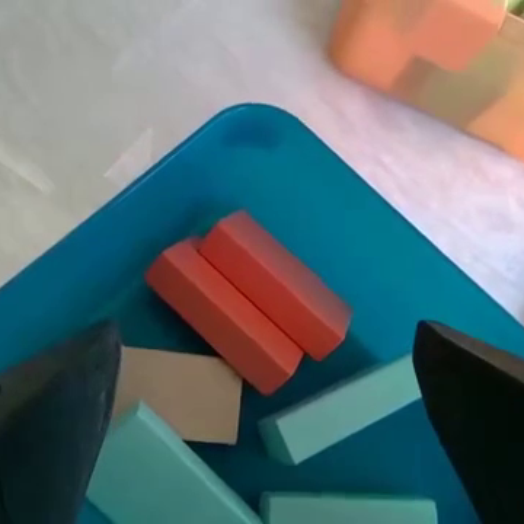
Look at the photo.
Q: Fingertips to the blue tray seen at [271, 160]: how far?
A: ~2.9 in.
